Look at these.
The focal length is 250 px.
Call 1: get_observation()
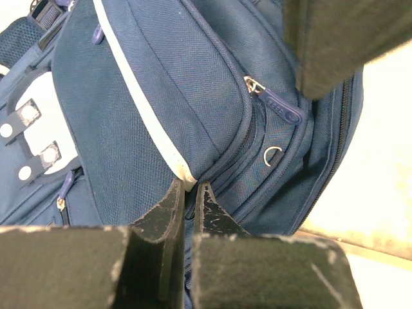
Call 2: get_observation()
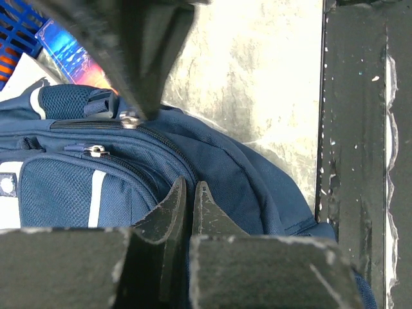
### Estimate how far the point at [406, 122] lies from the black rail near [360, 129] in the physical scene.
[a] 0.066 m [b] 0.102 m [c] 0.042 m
c

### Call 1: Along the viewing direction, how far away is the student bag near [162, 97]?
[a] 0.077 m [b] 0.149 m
b

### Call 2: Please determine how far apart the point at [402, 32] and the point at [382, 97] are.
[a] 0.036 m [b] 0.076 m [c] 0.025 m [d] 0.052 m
b

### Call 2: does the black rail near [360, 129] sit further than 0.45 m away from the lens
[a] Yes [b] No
b

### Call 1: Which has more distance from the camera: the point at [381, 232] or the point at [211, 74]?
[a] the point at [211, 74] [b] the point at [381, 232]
b

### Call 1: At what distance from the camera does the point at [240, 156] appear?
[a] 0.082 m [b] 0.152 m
b

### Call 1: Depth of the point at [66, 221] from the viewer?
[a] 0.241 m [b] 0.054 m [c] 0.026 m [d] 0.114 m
a

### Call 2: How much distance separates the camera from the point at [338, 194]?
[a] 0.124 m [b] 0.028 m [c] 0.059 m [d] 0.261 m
d

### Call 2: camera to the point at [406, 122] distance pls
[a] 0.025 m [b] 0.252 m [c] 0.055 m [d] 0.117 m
b

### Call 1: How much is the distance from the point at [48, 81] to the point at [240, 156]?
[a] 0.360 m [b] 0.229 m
b

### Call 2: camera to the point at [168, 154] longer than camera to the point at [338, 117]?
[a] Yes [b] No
b

